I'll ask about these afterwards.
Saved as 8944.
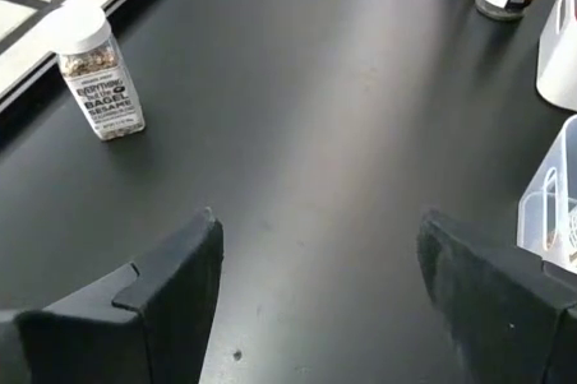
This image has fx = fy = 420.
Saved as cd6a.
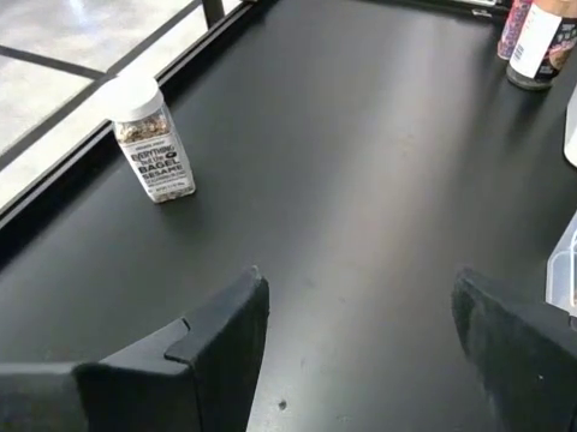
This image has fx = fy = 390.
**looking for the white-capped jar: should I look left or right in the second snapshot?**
left

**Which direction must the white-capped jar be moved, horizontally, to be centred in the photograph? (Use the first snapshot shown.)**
right

